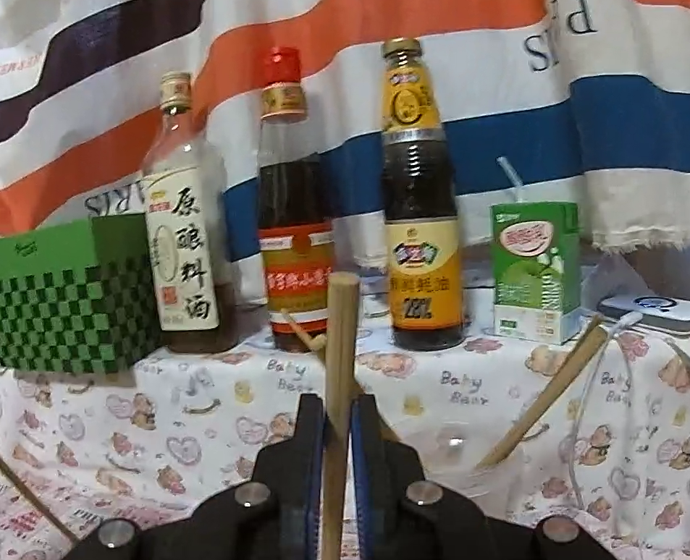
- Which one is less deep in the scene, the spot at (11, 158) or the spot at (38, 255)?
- the spot at (38, 255)
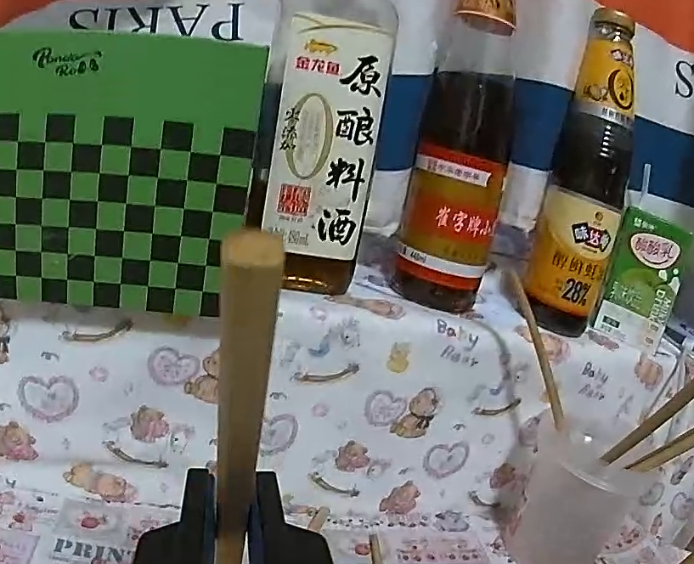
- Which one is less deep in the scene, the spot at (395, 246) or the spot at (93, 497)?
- the spot at (93, 497)
